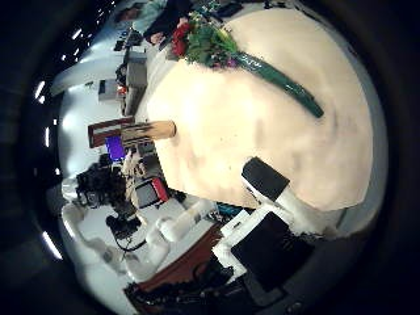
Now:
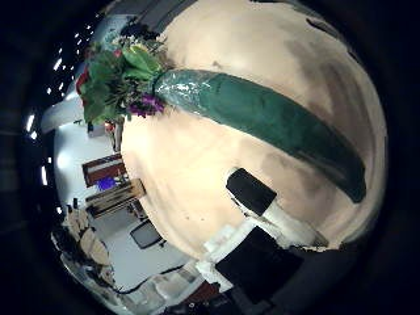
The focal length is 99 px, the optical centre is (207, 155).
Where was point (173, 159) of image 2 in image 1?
[226, 95]
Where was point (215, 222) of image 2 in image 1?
[246, 134]
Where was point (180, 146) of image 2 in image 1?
[234, 87]
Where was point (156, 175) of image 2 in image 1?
[202, 109]
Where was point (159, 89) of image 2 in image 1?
[241, 58]
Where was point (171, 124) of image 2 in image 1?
[230, 76]
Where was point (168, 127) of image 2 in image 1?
[227, 78]
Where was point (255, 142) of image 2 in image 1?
[273, 88]
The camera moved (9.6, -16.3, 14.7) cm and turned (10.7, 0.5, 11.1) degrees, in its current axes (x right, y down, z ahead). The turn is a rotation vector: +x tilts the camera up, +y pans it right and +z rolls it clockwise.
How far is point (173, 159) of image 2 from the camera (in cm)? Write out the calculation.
Same point in image 1: (226, 95)
Lens distortion: too large to triangulate
Depth ≈ 19.5 cm
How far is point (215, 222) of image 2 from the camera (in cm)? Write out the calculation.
Same point in image 1: (246, 134)
Lens distortion: too large to triangulate
Depth ≈ 16.9 cm
